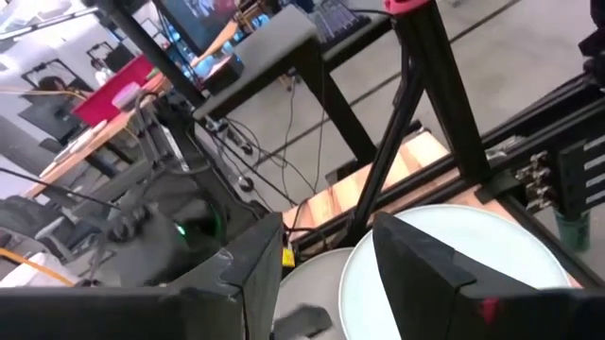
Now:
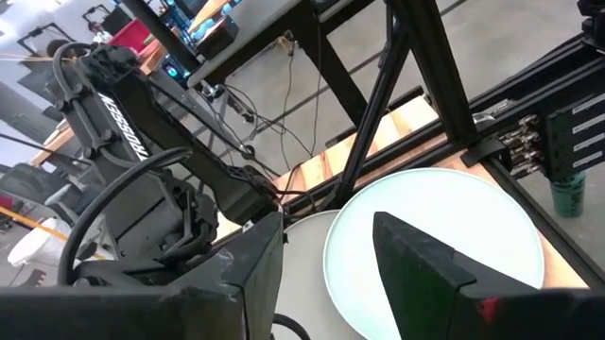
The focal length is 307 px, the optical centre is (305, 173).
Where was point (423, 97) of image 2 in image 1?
[431, 133]
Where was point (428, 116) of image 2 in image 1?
[438, 152]
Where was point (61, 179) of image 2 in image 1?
[54, 212]
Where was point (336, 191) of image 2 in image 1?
[348, 228]
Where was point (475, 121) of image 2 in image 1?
[488, 157]
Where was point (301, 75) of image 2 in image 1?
[300, 108]
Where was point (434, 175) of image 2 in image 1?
[449, 211]
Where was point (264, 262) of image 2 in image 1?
on the gripper
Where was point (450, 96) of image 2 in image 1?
[462, 132]
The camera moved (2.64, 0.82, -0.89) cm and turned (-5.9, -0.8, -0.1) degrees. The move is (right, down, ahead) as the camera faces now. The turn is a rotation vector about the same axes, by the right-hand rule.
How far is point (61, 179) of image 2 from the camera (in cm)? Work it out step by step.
In image 1: (54, 212)
Lens distortion: small
Without the rotation = (54, 212) rotated by (5.9, 0.8, 0.1) degrees = (63, 179)
Disparity in x = 63 - 61 = 2 px, too small to triangulate
Depth by eye ≈ 287.8 cm
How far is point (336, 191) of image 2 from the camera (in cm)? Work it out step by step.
In image 1: (348, 228)
Lens distortion: small
Without the rotation = (348, 228) rotated by (5.9, 0.8, 0.1) degrees = (352, 196)
Disparity in x = 352 - 336 = 16 px
Pixels from centre = 352 - 305 = 47 px
Depth = (focal length × move right - pixels from centre × move ahead) / disparity = (307 × 2.64 - 47 × (-0.89)) / 16 = (810.48 - (-41.83)) / 16 = 852.31 / 16 = 53.3 cm
